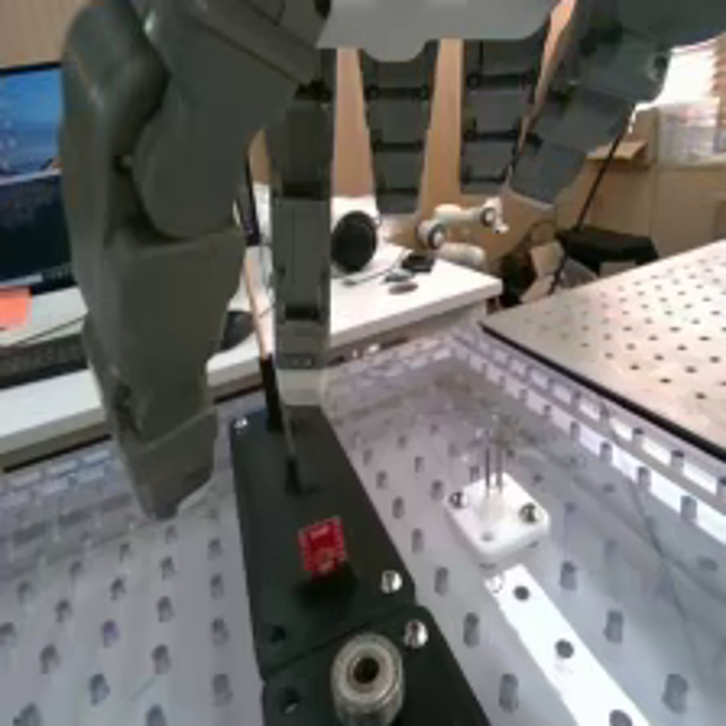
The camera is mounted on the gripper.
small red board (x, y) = <322, 546>
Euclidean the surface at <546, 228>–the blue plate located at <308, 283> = not visible
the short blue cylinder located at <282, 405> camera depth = not in frame
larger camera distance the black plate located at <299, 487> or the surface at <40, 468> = the surface at <40, 468>
